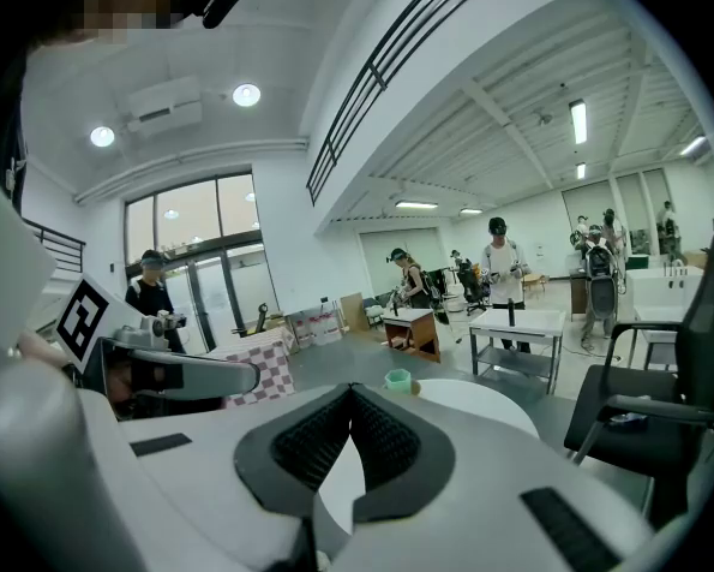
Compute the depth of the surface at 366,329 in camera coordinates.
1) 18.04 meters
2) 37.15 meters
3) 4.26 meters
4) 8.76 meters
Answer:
3) 4.26 meters
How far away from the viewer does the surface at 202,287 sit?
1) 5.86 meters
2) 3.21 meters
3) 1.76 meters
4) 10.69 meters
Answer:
2) 3.21 meters
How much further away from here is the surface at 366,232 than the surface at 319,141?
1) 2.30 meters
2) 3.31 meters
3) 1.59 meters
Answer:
3) 1.59 meters
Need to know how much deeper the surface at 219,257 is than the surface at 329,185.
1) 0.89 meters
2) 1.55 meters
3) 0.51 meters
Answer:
3) 0.51 meters
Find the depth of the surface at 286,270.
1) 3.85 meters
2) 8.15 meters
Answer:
1) 3.85 meters
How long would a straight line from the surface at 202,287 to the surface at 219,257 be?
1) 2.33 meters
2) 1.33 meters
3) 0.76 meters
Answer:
3) 0.76 meters
